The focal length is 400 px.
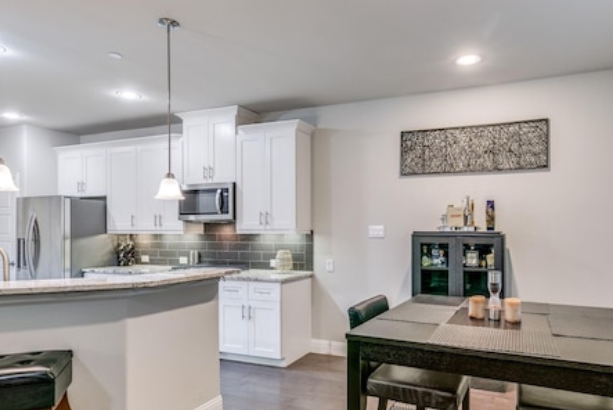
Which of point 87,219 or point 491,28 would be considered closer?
point 491,28

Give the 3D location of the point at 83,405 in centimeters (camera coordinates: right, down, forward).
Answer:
(-119, 109, 229)

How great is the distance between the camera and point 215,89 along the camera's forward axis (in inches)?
161

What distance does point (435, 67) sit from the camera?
3297 millimetres

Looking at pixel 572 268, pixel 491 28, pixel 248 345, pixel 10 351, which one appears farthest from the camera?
pixel 248 345

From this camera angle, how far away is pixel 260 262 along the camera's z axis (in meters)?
4.75

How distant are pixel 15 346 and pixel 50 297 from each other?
30 centimetres

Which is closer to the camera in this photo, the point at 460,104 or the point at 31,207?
the point at 460,104

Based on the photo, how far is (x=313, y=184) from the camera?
447cm

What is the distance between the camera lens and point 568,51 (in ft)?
9.44

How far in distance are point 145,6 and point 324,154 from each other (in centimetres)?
222

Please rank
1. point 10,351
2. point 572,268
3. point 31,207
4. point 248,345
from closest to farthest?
point 10,351 < point 572,268 < point 248,345 < point 31,207

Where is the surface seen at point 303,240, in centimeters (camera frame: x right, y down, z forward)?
(-1, 40, 451)

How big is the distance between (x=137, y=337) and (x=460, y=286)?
8.07 feet

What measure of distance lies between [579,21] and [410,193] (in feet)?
6.43

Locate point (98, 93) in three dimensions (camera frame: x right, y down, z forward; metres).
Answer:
(-2.05, -1.11, 4.41)

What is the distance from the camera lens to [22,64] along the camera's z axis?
145 inches

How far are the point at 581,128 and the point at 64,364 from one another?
13.2ft

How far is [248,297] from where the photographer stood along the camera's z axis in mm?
4084

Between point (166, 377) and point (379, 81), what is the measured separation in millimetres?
2897

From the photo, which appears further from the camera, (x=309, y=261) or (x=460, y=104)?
(x=309, y=261)

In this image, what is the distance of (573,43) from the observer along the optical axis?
2745 mm

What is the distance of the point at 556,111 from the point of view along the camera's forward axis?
3.34 meters
